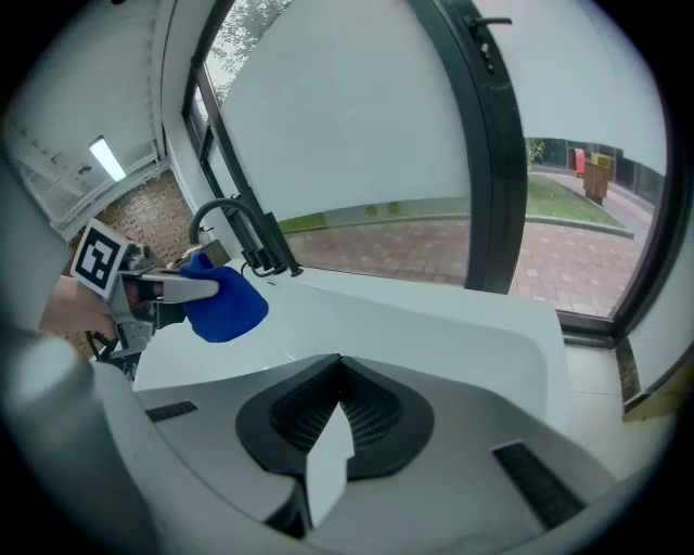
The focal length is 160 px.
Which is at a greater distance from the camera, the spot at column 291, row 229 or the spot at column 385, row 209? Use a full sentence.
Of the spot at column 291, row 229 and the spot at column 385, row 209, the one farther from the camera is the spot at column 291, row 229.

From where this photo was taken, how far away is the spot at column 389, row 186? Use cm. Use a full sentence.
Seen from the camera, the spot at column 389, row 186 lies at a depth of 62.3 cm.

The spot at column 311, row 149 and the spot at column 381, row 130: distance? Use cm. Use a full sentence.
Going straight from the spot at column 311, row 149 to the spot at column 381, row 130 covers 37.9 cm.

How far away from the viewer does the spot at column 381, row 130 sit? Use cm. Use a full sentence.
From the lens, the spot at column 381, row 130 is about 48.6 cm away.

